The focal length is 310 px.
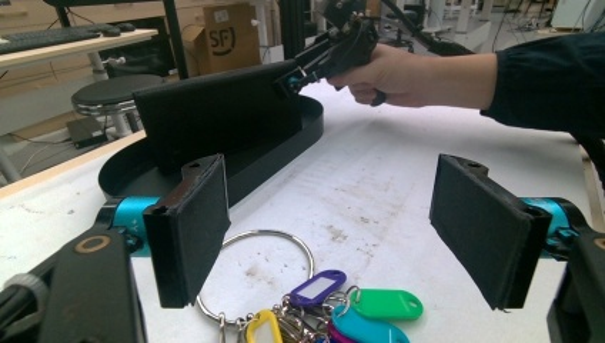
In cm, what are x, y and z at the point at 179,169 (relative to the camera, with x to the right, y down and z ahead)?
(-14.2, -0.2, 35.6)

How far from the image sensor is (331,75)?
1.233 feet

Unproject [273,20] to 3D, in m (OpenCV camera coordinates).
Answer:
(-0.219, -1.118, 2.292)

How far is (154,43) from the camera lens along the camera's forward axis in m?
2.56

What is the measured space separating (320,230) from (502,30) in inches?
153.69

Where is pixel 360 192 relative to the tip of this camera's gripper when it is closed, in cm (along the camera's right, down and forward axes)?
(4.7, 1.3, 19.4)

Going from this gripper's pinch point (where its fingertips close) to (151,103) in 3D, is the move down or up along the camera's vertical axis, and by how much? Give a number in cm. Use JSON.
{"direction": "up", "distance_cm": 7.6}

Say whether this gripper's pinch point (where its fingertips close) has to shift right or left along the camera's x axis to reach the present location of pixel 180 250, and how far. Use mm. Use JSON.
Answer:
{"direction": "left", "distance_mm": 38}

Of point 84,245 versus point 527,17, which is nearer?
point 84,245

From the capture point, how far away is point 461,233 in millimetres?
90

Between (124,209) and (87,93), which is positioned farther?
(87,93)

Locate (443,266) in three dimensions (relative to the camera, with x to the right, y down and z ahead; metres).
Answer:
(0.103, 0.070, 0.227)

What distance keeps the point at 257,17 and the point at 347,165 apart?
2.11 m

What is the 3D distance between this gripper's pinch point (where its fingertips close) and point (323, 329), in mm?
105

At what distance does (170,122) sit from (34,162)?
6.500 feet

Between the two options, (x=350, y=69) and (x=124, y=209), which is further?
(x=350, y=69)

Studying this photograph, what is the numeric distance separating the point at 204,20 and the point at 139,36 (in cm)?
102.9

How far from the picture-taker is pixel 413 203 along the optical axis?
0.29 m

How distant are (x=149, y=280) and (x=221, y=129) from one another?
0.19 meters

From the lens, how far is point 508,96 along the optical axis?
0.34 m

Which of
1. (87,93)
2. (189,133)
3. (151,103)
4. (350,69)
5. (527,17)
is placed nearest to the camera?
(151,103)

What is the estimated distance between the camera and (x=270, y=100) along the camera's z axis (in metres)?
0.38

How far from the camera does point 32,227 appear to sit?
0.29 m

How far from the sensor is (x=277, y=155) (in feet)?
1.10

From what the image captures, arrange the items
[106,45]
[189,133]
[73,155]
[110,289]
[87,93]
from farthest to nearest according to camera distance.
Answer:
[73,155] → [106,45] → [87,93] → [189,133] → [110,289]

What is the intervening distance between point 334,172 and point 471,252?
0.26 meters

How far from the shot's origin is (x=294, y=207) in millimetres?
292
